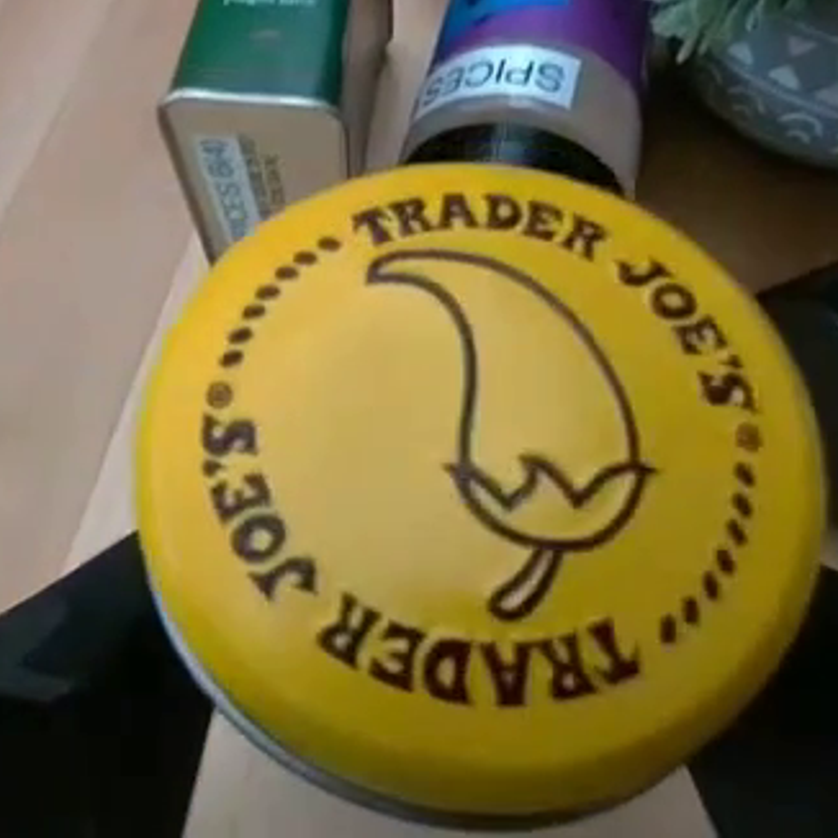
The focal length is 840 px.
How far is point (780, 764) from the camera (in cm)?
7.2
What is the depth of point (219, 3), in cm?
14.6
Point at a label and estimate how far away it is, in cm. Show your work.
Position in the image: (523, 70)
Edges: (425, 85), (578, 72)
Size in pixels = √((578 − 425)² + (85 − 72)²) = 154 px
Physical size ≈ 3.0 cm
Distance from the camera = focal length × physical size ÷ size in pixels = 840 × 3.0 ÷ 154 = 16.4 cm
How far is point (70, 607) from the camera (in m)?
0.071
